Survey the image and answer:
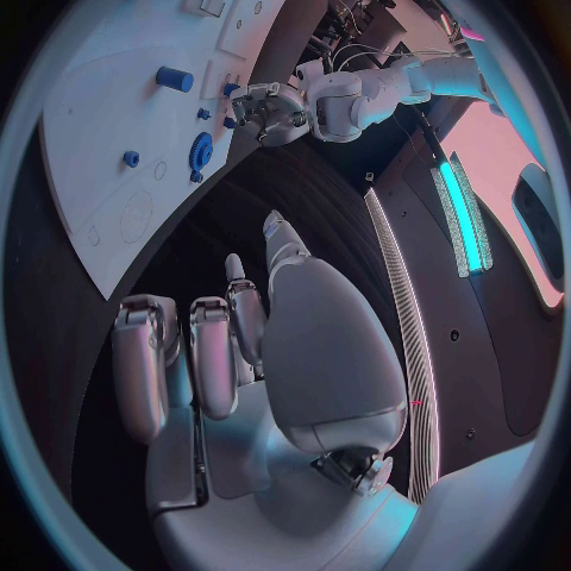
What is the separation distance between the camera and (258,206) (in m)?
0.824

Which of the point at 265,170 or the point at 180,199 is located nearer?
the point at 180,199

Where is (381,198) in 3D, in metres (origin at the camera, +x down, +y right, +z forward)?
(-1.233, 1.751, 2.328)

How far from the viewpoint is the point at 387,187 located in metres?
2.259

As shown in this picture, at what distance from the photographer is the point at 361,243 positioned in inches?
60.96

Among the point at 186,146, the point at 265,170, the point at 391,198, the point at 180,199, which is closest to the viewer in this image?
the point at 186,146

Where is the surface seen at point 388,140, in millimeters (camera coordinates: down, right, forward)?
(-2160, 1993, 2117)

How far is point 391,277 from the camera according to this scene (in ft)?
5.262

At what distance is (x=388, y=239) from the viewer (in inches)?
73.58

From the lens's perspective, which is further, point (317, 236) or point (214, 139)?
point (317, 236)

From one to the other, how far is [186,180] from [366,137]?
3278 mm

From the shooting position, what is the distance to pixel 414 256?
4.705 feet

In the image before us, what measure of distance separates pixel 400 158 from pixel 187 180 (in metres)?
3.521

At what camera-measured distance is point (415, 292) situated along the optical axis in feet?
4.234

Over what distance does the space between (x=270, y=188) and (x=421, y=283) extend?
1.596 m

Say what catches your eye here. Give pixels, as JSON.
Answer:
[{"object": "glowing cyan light strip", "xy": [460, 213]}]

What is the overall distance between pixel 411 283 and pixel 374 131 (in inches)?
92.32

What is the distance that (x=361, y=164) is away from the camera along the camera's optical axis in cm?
251.6
